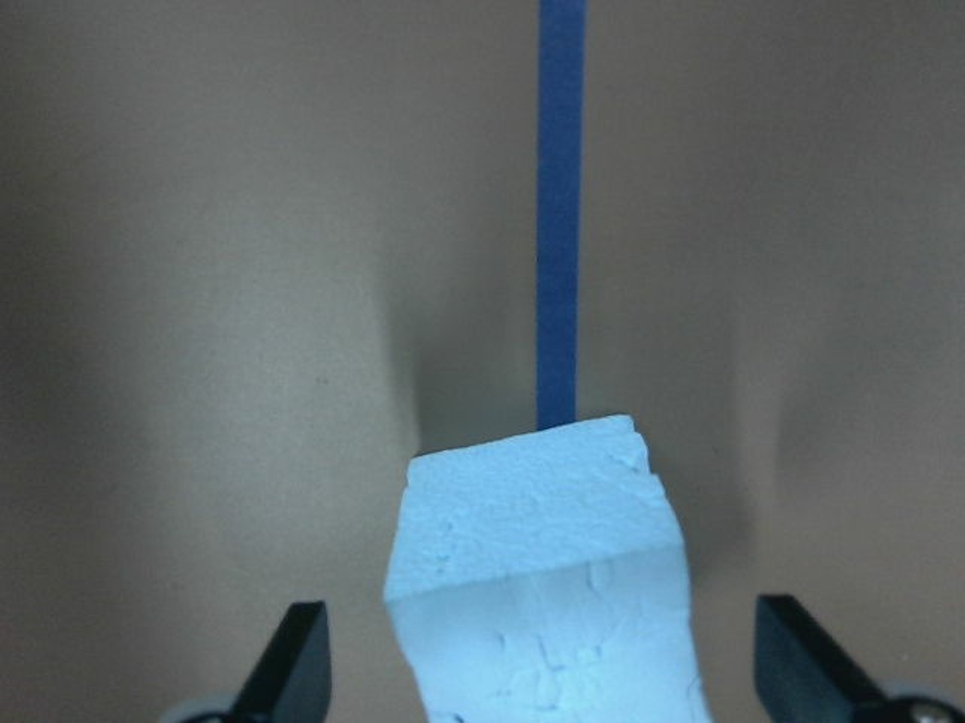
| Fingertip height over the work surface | 33 millimeters |
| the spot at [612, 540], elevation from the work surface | 54 millimeters |
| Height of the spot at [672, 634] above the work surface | 59 millimeters |
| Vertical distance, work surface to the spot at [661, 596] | 59 millimeters |
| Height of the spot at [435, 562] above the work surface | 50 millimeters |
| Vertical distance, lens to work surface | 167 millimeters |
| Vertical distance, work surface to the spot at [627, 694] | 59 millimeters |
